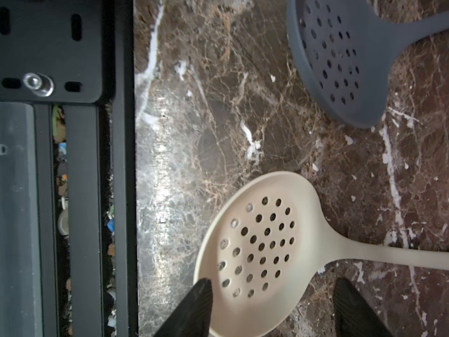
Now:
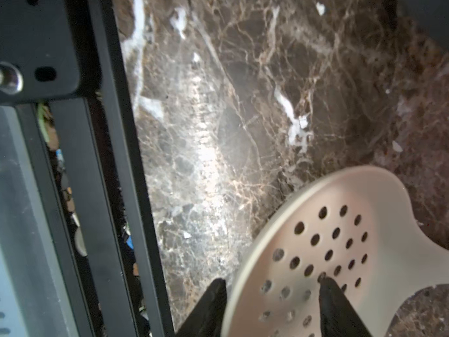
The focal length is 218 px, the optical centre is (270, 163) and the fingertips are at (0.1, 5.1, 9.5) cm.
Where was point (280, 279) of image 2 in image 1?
[234, 240]
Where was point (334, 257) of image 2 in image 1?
[271, 234]
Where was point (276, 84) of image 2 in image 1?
[242, 118]
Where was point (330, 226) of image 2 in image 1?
[269, 211]
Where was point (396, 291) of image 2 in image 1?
[311, 266]
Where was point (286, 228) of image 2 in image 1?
[240, 205]
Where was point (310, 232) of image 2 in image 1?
[256, 212]
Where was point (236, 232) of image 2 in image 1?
[202, 219]
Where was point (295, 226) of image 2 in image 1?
[246, 205]
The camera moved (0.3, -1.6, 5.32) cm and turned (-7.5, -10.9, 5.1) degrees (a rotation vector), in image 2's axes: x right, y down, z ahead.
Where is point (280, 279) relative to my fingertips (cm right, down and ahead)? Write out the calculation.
In image 1: (234, 240)
Lens distortion: small
Without the rotation = (234, 240) rotated by (7.5, 10.9, -5.1) degrees = (282, 209)
Shift in y = 209 − 279 = -70 px
Pixels from centre = 209 − 163 = 46 px
Depth = (focal length × move down − pixels from centre × move ahead) / shift = (218 × (-1.6) − 46 × 5.32) / (-70) = (-348.8 − 244.72) / (-70) = -593.52 / (-70) = 8.5 cm
Right of the camera ≈ 0.4 cm
Down from the camera ≈ 4.2 cm
Offset = (right, down, depth) − fingertips = (0.4, 4.2, 8.5) − (0.1, 5.1, 9.5) = (0.3, -0.9, -1.0) cm
Between the fingers? maybe
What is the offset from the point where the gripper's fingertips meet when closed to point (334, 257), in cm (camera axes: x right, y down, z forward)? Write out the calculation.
In image 1: (271, 234)
Lens distortion: small
Without the rotation = (271, 234) rotated by (7.5, 10.9, -5.1) degrees = (317, 202)
Shift in y = 202 − 257 = -55 px
Pixels from centre = 202 − 163 = 39 px
Depth = (focal length × move down − pixels from centre × move ahead) / shift = (218 × (-1.6) − 39 × 5.32) / (-55) = (-348.8 − 207.48) / (-55) = -556.28 / (-55) = 10.1 cm
Right of the camera ≈ 3.0 cm
Down from the camera ≈ 4.0 cm
Offset = (right, down, depth) − fingertips = (3.0, 4.0, 10.1) − (0.1, 5.1, 9.5) = (2.9, -1.1, 0.6) cm
Between the fingers? maybe
